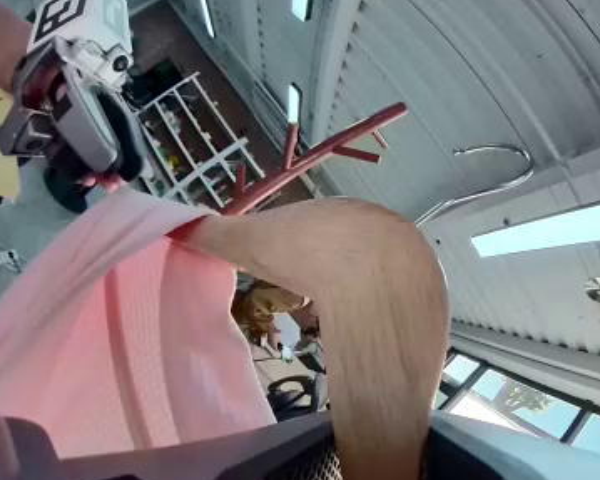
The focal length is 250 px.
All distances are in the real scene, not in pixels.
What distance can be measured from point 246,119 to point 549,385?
25.214 ft

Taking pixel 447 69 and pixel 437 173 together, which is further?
pixel 437 173

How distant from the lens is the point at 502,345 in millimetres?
2670

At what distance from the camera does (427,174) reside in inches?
99.02

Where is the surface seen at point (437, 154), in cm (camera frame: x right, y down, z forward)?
(127.6, -88.3, 218.7)

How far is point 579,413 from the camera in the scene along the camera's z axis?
47.35 inches

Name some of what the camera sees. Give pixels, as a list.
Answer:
- hanger (376, 331)
- thin bent metal hook (530, 166)

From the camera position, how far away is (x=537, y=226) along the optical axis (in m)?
1.091

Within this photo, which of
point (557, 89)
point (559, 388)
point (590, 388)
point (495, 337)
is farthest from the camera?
point (495, 337)

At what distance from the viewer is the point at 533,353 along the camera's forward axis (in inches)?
81.36

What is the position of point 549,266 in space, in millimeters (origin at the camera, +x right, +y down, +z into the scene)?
(2181, 171, 1524)

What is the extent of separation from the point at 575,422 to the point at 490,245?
240.0 centimetres

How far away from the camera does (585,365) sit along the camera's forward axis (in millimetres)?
1312

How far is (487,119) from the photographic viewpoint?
1450 mm

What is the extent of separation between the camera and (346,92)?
2995 millimetres

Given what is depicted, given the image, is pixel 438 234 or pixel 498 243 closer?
pixel 498 243

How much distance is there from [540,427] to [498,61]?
3.699 m

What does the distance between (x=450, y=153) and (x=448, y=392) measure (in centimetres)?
384.2
